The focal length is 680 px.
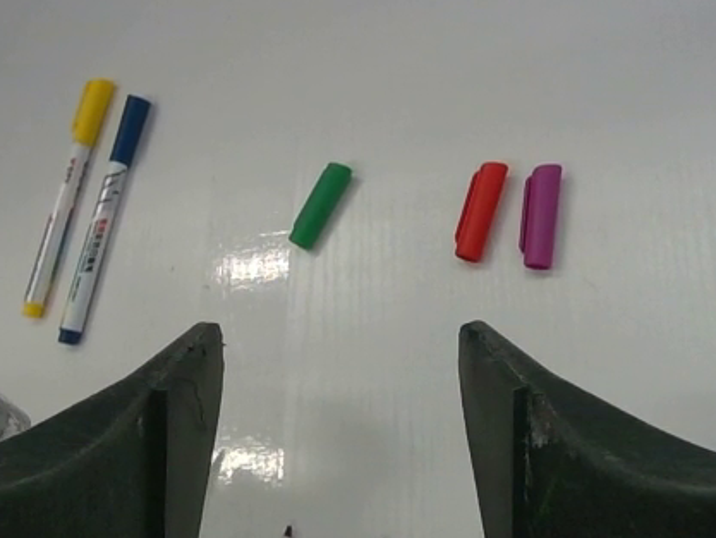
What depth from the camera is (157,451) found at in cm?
9.8

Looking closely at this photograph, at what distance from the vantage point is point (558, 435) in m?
0.09

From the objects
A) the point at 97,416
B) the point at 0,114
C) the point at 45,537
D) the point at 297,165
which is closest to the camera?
the point at 45,537

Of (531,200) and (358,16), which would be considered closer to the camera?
(531,200)

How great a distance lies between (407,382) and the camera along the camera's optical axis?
27.6cm

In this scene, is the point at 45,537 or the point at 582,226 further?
the point at 582,226

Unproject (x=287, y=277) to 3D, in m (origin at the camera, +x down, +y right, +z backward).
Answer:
(0.004, -0.033, -0.311)

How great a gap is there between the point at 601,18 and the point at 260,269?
188 mm

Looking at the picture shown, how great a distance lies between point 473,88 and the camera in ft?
1.00

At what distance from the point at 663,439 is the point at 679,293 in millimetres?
183

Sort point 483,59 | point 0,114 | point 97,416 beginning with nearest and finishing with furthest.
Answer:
point 97,416 < point 483,59 < point 0,114

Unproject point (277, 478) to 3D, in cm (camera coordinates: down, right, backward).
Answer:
(8.9, -3.4, -28.5)

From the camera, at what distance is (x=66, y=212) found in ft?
1.21

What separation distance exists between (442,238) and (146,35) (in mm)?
227

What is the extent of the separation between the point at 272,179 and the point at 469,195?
0.10 metres

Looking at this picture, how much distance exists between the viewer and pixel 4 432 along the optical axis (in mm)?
179

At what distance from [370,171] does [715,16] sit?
0.16 meters

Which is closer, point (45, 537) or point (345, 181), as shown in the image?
point (45, 537)

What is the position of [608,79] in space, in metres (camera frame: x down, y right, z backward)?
(-0.079, 0.104, -0.282)

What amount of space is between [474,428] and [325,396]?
0.16m

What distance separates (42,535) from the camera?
6.2 centimetres

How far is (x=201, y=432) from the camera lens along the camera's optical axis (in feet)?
0.41

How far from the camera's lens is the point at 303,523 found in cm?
27.5
